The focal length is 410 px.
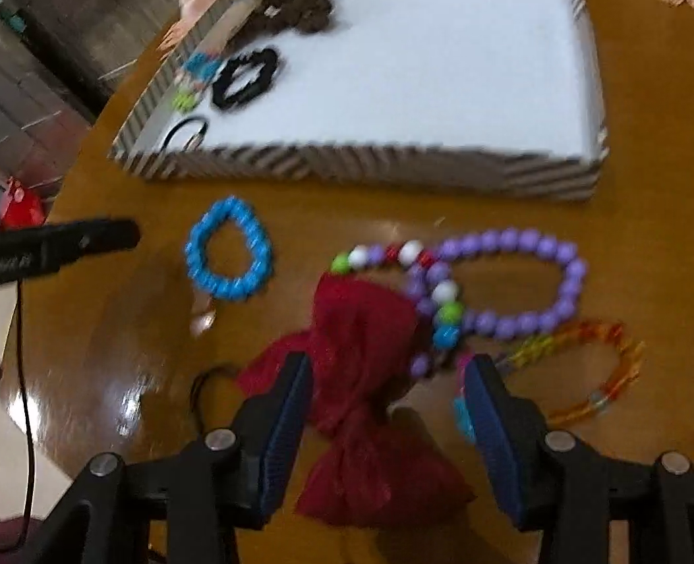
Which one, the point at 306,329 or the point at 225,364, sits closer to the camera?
the point at 306,329

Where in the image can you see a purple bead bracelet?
[507, 283]

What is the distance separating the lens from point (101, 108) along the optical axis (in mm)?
1183

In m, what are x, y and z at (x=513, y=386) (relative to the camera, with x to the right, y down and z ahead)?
(0.068, 0.044, 0.153)

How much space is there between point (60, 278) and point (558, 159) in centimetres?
38.3

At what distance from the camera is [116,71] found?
1.029m

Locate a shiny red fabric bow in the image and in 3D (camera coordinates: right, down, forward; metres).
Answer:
(366, 402), at (0.007, 0.049, 0.159)

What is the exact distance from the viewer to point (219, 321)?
0.709 ft

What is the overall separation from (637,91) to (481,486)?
235 millimetres

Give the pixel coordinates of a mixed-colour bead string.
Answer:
[402, 260]

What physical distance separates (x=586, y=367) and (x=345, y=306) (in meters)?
0.104

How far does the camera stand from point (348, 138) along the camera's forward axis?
0.229 m

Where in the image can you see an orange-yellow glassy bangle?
[586, 369]

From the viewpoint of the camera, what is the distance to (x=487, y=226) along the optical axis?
0.597 feet

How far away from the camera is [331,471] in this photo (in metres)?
0.145

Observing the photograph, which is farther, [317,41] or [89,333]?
[317,41]

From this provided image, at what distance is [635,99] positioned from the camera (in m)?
0.175

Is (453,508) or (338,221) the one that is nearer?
(453,508)

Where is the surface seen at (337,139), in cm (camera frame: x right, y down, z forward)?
(-0.7, -8.5, 23.2)

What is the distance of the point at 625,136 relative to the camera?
171 mm

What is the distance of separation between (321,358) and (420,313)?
0.046 metres
